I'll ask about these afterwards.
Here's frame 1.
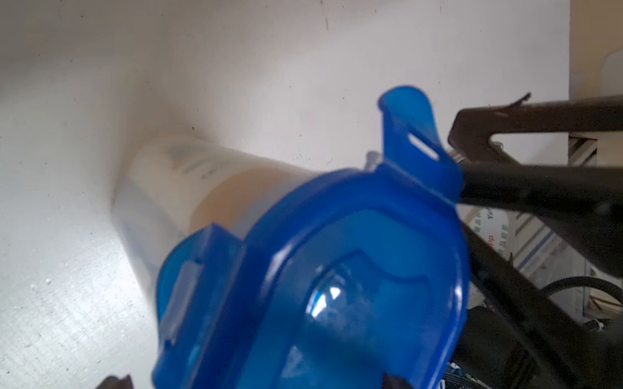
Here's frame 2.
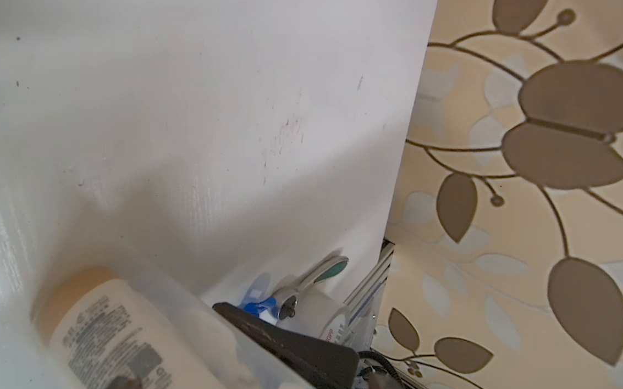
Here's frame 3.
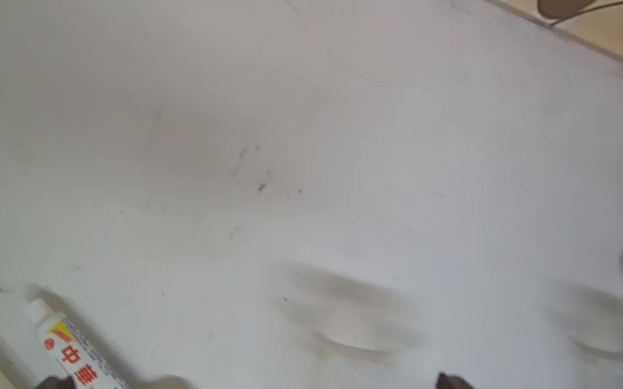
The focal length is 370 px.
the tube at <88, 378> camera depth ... 19.8 centimetres.
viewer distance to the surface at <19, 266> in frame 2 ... 14.4 centimetres.
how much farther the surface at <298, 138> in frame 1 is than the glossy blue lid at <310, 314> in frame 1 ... 15.5 centimetres.
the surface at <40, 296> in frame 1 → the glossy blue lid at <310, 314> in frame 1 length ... 15.9 centimetres.
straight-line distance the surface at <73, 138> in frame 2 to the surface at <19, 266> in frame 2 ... 5.8 centimetres.
